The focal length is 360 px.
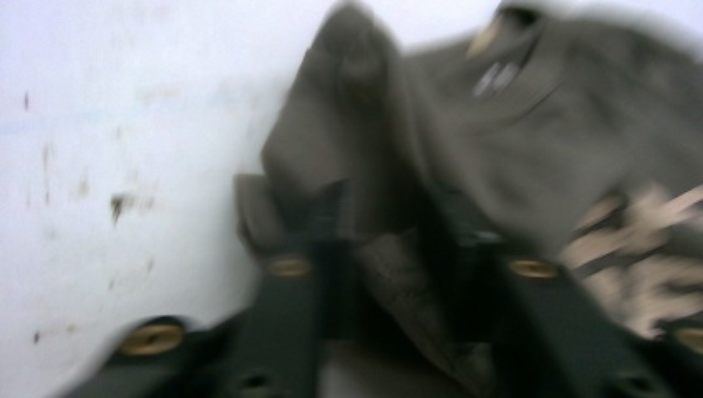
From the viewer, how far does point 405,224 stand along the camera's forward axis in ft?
0.369

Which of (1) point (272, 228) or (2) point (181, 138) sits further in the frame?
(2) point (181, 138)

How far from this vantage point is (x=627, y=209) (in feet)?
0.506

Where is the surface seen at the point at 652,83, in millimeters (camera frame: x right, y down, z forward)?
(172, -66, 204)

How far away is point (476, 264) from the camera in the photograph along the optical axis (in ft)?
0.248

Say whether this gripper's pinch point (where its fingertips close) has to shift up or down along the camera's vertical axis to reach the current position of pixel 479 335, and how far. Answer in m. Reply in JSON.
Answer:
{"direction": "down", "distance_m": 0.022}

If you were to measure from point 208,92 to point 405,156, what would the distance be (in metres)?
0.088

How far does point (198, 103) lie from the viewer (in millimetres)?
145

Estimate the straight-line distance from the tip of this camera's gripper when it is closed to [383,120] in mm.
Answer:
41

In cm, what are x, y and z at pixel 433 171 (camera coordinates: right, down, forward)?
(2.9, -1.0, 12.7)

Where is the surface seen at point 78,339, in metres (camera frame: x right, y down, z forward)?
(-0.076, 0.039, 0.099)

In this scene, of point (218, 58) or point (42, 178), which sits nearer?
point (42, 178)

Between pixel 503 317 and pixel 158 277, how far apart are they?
9.9 cm

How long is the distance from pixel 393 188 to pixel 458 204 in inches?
1.40

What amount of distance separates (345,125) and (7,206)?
0.374 feet

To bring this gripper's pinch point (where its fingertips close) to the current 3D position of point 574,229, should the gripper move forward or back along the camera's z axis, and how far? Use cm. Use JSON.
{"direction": "forward", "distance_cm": 2.5}

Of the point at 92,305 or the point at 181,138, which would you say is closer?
the point at 92,305

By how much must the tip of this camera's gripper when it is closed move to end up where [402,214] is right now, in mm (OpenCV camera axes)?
(6, -3, 2)

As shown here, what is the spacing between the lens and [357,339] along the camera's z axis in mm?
93

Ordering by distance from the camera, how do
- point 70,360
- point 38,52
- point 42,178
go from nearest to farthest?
point 70,360, point 42,178, point 38,52

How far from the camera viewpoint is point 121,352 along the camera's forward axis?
55mm

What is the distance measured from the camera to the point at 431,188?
0.316ft

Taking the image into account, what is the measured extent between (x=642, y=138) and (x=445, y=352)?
173mm

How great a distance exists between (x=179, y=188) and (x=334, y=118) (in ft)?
0.205

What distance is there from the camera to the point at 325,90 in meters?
0.151

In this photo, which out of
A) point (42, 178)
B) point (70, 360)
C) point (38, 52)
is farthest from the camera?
point (38, 52)

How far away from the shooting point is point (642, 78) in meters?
0.205
